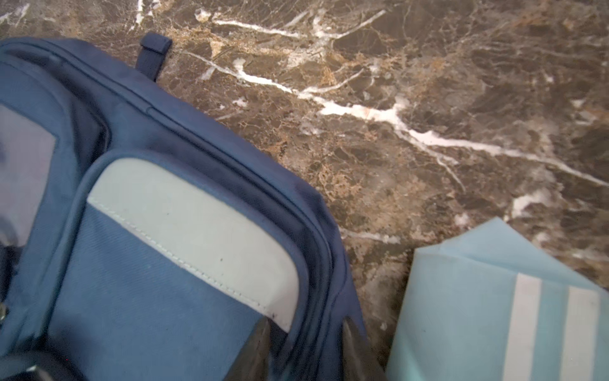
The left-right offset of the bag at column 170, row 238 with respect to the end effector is 6 cm left.
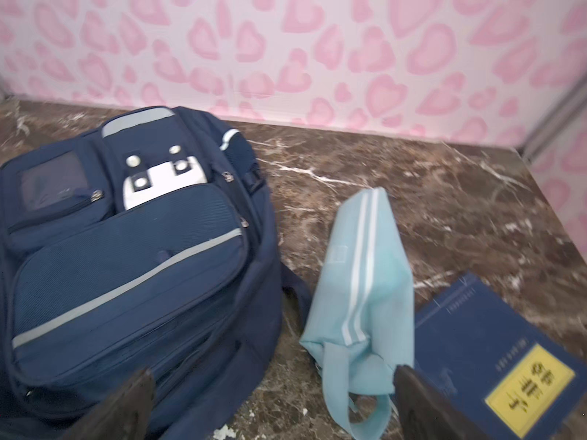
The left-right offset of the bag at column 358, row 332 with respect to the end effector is 9 cm right.
